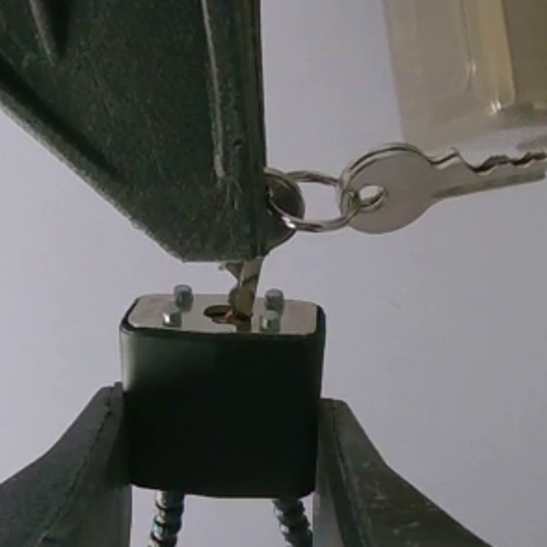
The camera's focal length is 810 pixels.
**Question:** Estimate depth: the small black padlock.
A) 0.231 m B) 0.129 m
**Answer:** B

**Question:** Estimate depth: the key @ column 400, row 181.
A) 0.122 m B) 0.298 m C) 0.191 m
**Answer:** A

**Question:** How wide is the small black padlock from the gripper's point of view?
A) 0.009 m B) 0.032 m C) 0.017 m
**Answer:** B

